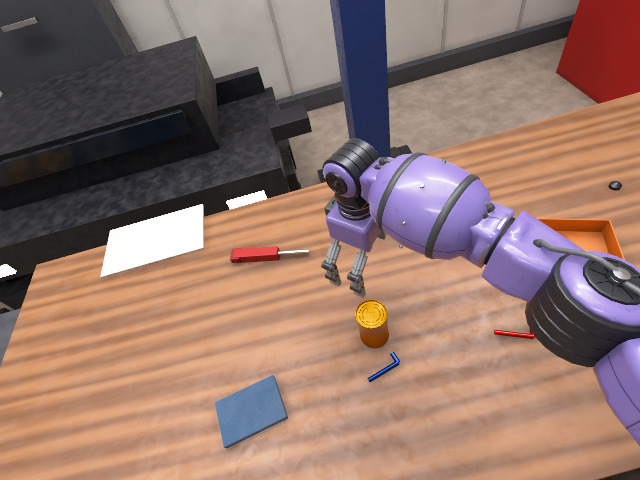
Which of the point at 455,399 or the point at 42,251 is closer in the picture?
the point at 455,399

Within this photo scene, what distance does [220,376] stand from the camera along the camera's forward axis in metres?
0.795

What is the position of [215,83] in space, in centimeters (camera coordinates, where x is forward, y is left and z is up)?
(221.2, 62.8, 94.0)

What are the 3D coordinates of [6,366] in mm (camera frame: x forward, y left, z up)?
(910, 775, -313)

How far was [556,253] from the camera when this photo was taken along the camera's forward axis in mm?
395

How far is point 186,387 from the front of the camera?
79.4 centimetres

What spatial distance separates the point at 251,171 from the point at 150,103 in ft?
1.758

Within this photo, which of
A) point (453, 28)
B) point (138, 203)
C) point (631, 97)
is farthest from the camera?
point (453, 28)

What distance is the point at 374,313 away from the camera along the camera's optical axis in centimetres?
71.7

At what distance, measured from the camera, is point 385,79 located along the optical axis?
1.655 metres

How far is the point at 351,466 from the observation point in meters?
0.650

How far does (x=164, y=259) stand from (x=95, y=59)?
5.775 feet

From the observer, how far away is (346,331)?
80.7 cm

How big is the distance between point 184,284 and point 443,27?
2712 millimetres

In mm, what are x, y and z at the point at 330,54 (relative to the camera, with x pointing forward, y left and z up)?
(2675, -76, 1348)

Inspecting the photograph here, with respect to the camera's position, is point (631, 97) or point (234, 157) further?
point (234, 157)

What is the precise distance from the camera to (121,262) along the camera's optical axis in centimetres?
104.8

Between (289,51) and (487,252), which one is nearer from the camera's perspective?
(487,252)

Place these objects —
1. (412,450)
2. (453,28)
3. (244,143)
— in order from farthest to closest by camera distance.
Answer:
(453,28) > (244,143) > (412,450)

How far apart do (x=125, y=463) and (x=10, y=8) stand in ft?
7.561

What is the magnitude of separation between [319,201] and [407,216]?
2.082ft

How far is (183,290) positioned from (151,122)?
3.178 ft

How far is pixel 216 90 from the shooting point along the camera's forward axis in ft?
7.526
